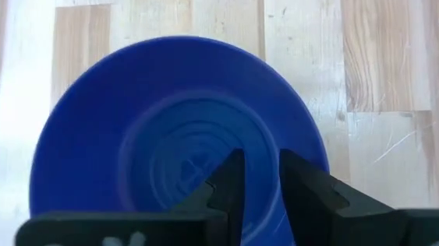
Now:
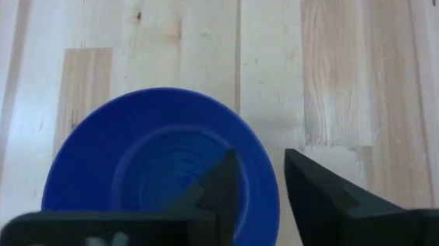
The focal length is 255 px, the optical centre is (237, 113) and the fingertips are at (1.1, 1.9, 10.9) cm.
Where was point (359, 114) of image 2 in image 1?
[413, 72]
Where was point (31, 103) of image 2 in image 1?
[21, 75]
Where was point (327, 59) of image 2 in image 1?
[373, 5]
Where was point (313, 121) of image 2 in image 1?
[356, 83]
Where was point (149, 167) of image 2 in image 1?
[159, 142]
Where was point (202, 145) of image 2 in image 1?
[223, 114]
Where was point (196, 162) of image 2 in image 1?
[217, 134]
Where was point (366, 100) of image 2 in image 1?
[422, 55]
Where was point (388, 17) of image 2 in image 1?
out of view
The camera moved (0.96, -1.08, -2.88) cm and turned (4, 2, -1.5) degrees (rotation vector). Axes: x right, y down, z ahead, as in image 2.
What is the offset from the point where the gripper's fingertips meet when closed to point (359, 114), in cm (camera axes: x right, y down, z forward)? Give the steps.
In image 1: (413, 72)
Lens distortion: small
Corrected for the turn = (413, 72) rotated by (-4, -2, 1.5) degrees = (400, 95)
Parallax in x = 400 − 359 = 41 px
Pixels from centre = 400 − 237 = 163 px
Depth = (focal length × move right − pixels from centre × move ahead) ÷ parallax = (255 × 0.96 − 163 × (-2.88)) ÷ 41 = (244.8 − (-469.44)) ÷ 41 = 714.24 ÷ 41 = 17.4 cm
Right of the camera = (x − centre x) × depth ÷ focal length = (359 − 237) × 17.4 ÷ 255 = 8.3 cm
Down from the camera = (y − centre y) × depth ÷ focal length = (114 − 113) × 17.4 ÷ 255 = 0.1 cm
From the fingertips = (right, down, depth) − fingertips = (8.3, 0.1, 17.4) − (1.1, 1.9, 10.9) = (7.2, -1.8, 6.5) cm
Between the fingers? no
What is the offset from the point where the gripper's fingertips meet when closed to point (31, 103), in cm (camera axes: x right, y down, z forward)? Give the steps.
In image 1: (21, 75)
Lens distortion: small
Corrected for the turn = (21, 75) rotated by (-4, -2, 1.5) degrees = (8, 86)
Parallax in x = 8 − 31 = -23 px
Pixels from centre = 8 − 237 = -229 px
Depth = (focal length × move right − pixels from centre × move ahead) ÷ parallax = (255 × 0.96 − (-229) × (-2.88)) ÷ (-23) = (244.8 − 659.52) ÷ (-23) = -414.72 ÷ (-23) = 18.0 cm
Right of the camera ≈ -14.8 cm
Down from the camera ≈ -0.7 cm
From the fingertips = (right, down, depth) − fingertips = (-14.8, -0.7, 18.0) − (1.1, 1.9, 10.9) = (-15.9, -2.6, 7.1) cm
Between the fingers? no
